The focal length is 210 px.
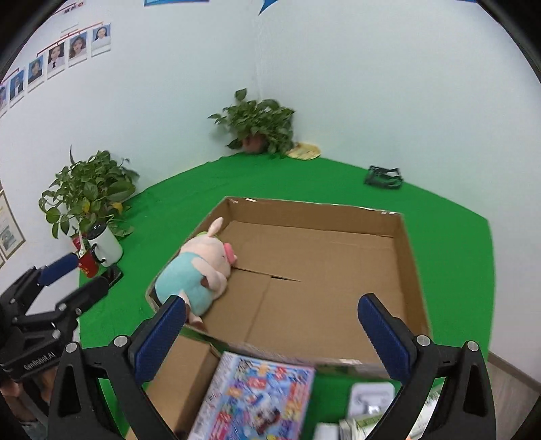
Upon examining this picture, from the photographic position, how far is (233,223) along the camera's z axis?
639mm

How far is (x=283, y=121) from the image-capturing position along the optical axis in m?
1.016

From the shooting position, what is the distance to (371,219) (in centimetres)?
47.5

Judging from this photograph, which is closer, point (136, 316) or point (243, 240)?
point (136, 316)

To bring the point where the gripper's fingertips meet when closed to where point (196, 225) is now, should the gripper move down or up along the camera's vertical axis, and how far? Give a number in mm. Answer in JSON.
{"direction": "up", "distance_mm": 58}

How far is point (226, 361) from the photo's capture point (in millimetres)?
273

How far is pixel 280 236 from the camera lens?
56.1cm

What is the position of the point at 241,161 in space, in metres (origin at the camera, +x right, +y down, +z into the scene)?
(-0.151, -0.402, 1.152)

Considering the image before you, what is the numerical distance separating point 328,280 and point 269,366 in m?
0.229

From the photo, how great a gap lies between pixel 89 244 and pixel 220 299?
0.474m

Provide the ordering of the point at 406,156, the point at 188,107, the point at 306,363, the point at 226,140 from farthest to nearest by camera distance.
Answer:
the point at 226,140 → the point at 188,107 → the point at 406,156 → the point at 306,363

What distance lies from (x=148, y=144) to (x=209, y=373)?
3.480ft

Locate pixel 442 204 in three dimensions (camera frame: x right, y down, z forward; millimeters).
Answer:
(720, -112, 628)

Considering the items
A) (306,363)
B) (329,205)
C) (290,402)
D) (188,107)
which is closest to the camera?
(290,402)

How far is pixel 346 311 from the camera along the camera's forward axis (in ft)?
1.165

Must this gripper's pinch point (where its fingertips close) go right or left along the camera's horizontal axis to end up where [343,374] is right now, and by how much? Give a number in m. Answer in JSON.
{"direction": "right", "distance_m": 0.117}

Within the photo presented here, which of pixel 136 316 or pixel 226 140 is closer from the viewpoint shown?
pixel 136 316

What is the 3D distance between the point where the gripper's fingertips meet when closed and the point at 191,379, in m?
0.214

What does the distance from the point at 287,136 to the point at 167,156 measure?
2.182 ft

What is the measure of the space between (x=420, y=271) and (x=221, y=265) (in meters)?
0.479

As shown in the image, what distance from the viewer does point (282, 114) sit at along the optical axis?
1.014 metres

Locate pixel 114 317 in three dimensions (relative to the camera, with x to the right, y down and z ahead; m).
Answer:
(-0.388, 0.216, 0.386)

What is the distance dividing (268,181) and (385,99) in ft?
2.179

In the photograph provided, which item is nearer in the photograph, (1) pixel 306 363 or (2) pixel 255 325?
(1) pixel 306 363

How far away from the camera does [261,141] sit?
3.669ft

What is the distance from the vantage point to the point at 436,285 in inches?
14.29

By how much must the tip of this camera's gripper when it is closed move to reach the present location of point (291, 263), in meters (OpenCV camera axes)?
(0.054, 0.037, 0.351)
